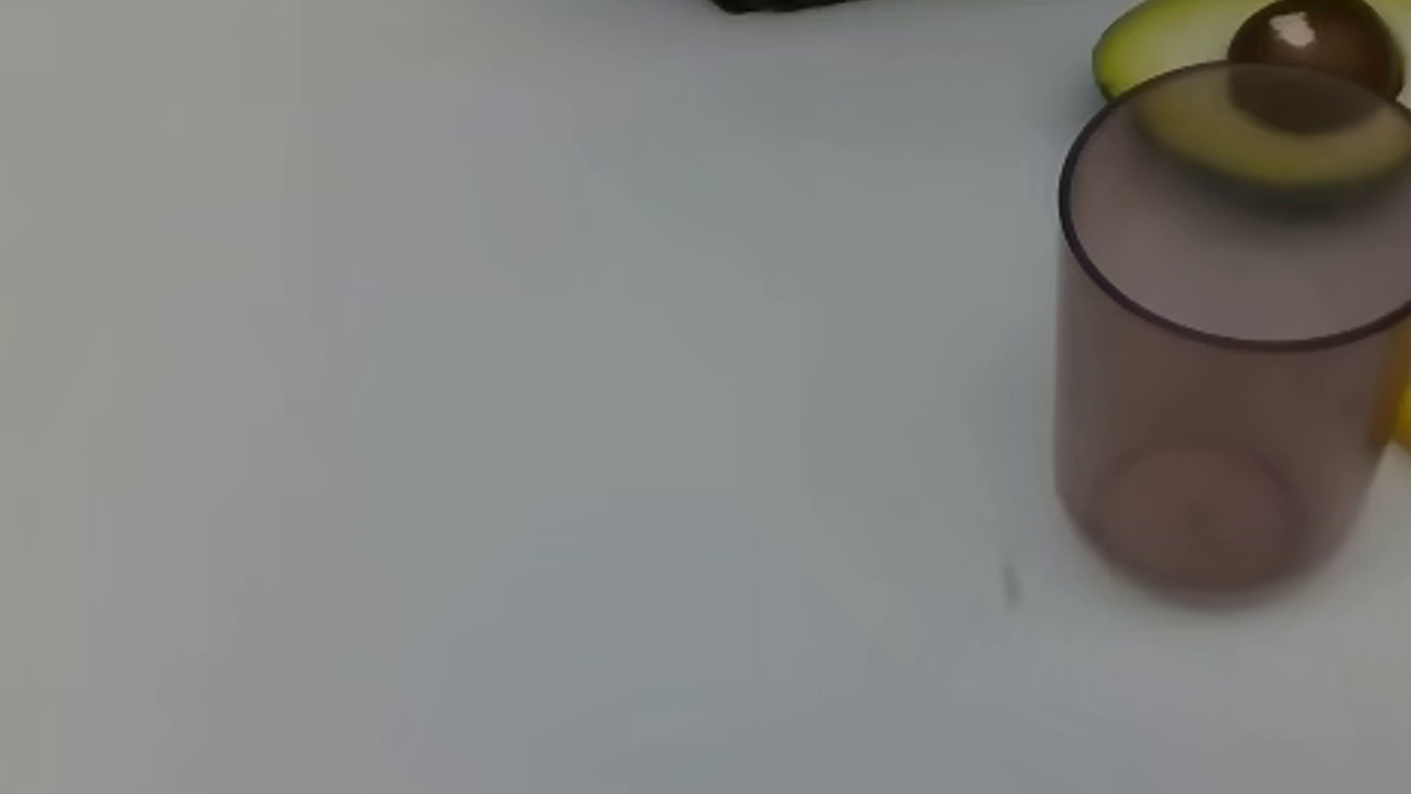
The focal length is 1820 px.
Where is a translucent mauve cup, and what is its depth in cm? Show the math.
Position in the image: (1256, 272)
Opposite edges: (1127, 569), (1314, 74)
Size in pixels = √((1314 − 1127)² + (569 − 74)²) = 529 px
Real size ≈ 10.2 cm
Distance = focal length × real size / size in pixels = 1820 × 10.2 / 529 = 35.1 cm
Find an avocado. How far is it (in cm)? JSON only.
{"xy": [1370, 22], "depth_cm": 41.3}
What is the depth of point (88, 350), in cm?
42.6
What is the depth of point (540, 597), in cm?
38.2
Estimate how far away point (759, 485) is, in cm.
39.5
